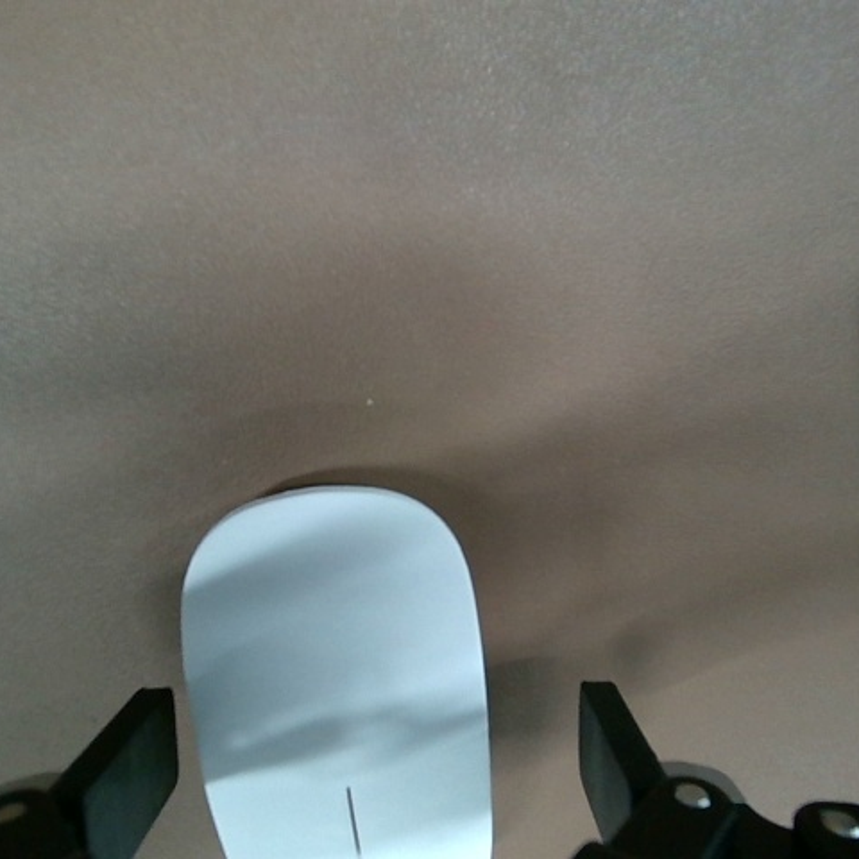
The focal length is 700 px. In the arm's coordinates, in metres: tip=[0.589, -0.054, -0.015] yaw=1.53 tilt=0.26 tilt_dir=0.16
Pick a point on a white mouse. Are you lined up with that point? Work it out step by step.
White mouse: pixel (333, 643)
Spot straight below the gripper: (380, 699)
Gap right in the picture ≈ -0.008 m
Gap up in the picture ≈ 0.030 m
Picture right, in the arm's axes = (cos(yaw), sin(yaw)) = (cos(1.53), sin(1.53)) = (0.041, 0.999)
Picture up, in the arm's axes = (-sin(yaw), cos(yaw)) = (-0.999, 0.041)
Move = gap right * picture right + gap up * picture up = -0.008 * (0.041, 0.999) + 0.030 * (-0.999, 0.041) = (-0.030, -0.007) m
Goal = tip + move = (0.589, -0.054) + (-0.030, -0.007) = (0.559, -0.061) m
Length of the move = sqrt((-0.030)^2 + (-0.007)^2) = 0.031 m
Lined up (within 0.02 m)? 0.031 >= 0.02, so no
